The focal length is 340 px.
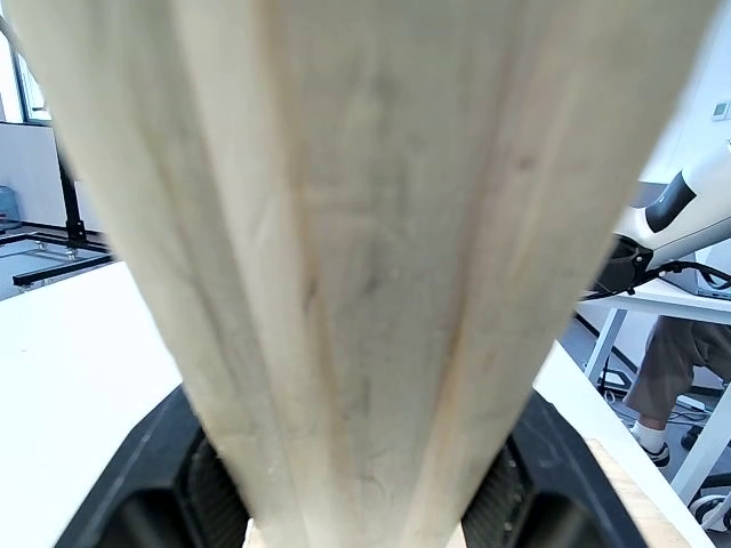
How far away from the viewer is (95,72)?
0.030 metres

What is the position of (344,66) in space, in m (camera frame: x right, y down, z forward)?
(-0.002, -0.020, 0.030)

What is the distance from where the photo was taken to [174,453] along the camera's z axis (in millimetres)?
56

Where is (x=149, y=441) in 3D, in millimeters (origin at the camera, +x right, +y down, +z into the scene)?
(-36, 24, 58)

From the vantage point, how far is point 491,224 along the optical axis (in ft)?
0.120

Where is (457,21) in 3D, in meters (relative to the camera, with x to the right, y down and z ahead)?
(0.008, -0.023, 0.029)

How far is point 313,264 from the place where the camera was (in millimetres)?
38

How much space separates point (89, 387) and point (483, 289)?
1.124ft

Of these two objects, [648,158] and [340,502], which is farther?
[340,502]

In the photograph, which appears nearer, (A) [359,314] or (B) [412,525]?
(A) [359,314]

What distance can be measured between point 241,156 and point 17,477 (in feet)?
0.933

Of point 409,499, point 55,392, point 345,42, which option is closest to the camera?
point 345,42

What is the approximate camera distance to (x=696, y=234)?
298mm

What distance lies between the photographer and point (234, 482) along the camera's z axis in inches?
2.42

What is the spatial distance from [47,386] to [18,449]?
68mm

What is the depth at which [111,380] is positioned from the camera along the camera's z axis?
0.290 meters

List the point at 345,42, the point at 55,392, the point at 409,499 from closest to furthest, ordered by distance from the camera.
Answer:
the point at 345,42 < the point at 409,499 < the point at 55,392

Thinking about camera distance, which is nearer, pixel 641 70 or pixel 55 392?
pixel 641 70

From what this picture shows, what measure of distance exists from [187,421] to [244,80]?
0.054 m

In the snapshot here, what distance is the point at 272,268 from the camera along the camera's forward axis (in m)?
0.039

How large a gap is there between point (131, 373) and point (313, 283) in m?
0.335

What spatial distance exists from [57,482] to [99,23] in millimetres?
272

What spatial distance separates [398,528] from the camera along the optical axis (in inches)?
2.60
